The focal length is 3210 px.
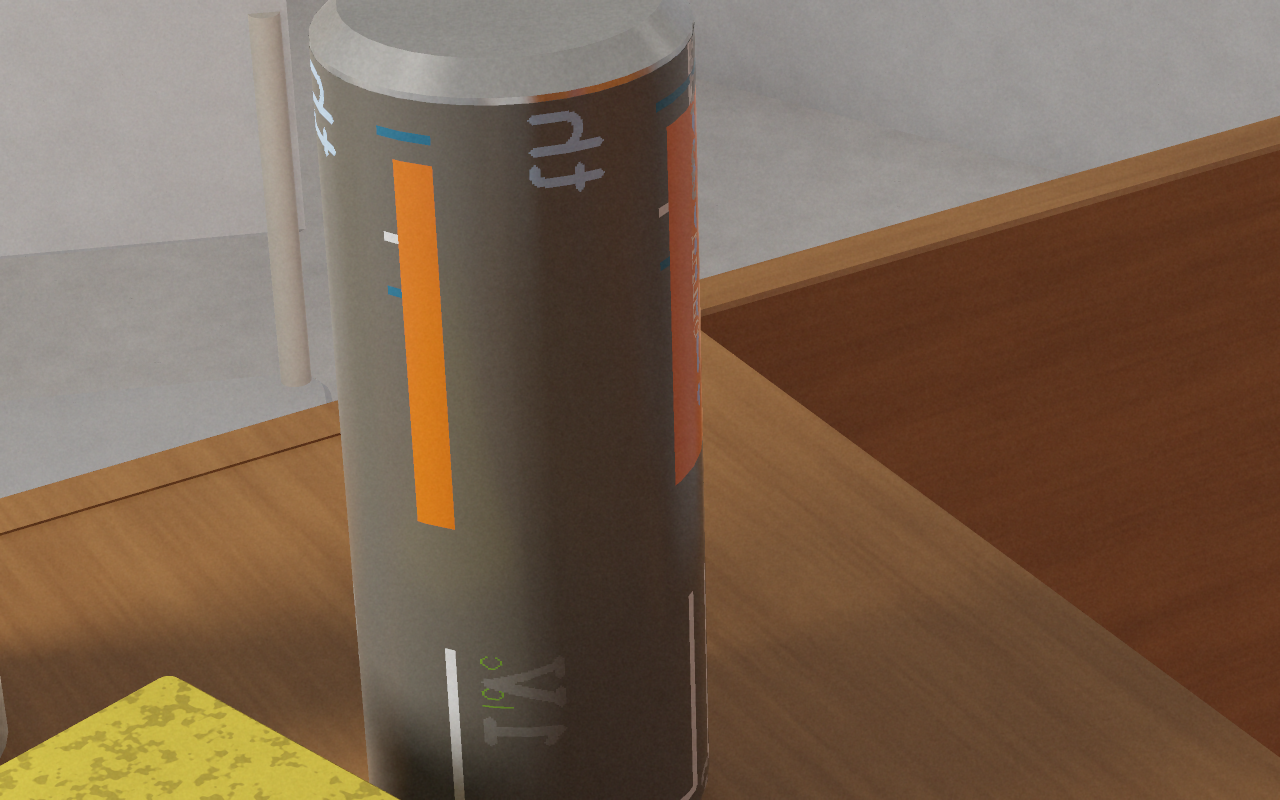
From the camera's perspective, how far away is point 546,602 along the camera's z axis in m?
0.46

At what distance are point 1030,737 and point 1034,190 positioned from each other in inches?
8.19

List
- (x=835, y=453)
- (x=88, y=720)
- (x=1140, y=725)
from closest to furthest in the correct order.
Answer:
(x=88, y=720)
(x=1140, y=725)
(x=835, y=453)

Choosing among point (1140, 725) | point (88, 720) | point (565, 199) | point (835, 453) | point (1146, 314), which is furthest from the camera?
point (1146, 314)

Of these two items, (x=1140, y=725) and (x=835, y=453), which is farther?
(x=835, y=453)

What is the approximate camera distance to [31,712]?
0.53m

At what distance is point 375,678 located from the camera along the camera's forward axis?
0.48m

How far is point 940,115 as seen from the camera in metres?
4.48

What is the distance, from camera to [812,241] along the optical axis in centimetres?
422.5

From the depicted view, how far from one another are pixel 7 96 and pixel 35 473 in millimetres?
328

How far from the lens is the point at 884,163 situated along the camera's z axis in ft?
14.55

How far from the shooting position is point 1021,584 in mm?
556

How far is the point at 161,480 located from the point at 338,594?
5.4 cm

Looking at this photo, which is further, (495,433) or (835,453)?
(835,453)

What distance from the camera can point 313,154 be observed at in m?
4.51

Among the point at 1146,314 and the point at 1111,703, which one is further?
the point at 1146,314

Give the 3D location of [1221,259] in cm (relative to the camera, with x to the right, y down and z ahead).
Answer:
(13.0, -3.1, 71.9)

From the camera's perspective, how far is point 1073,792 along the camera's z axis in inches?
19.75

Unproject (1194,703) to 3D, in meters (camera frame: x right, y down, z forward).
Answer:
(0.090, 0.049, 0.522)

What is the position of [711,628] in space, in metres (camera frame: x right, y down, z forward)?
(0.012, 0.039, 0.546)

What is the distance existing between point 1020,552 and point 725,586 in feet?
0.59

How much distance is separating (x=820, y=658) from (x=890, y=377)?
6.12 inches

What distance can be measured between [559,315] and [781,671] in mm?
118
